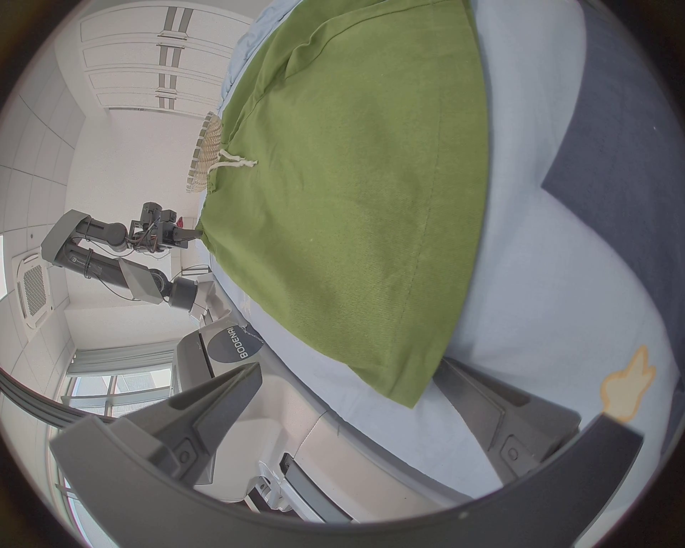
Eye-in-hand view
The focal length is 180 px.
1. closer one? point (314, 398) / point (199, 339)
Answer in a sentence.
Of point (314, 398) and point (199, 339), the camera is closer to point (314, 398).
2. What is the distance between the camera and point (376, 174)? Tell me briefly.
Looking through the camera, point (376, 174) is about 89 mm away.
3. What is the depth value of point (319, 415)? Tell me briefly.
By my estimate, point (319, 415) is 133 mm from the camera.
4. Between point (313, 116) and point (376, 174), how far is it? Answer in a sentence.
A straight line from point (376, 174) to point (313, 116) would be 96 mm long.
5. how far apart point (394, 146) and point (314, 398)
Answer in a sentence.
The vector from point (394, 146) to point (314, 398) has a length of 193 mm.
6. Relative to the camera, is point (234, 306) nearer than point (394, 146)? True or false?
false
7. What is the distance between the camera and point (313, 116)? Tell me briefly.
The picture puts point (313, 116) at a depth of 124 mm.
8. Measure how far point (234, 306) and point (199, 339) are from each other. Tell me briefly.
Between point (234, 306) and point (199, 339), the distance is 91 mm.
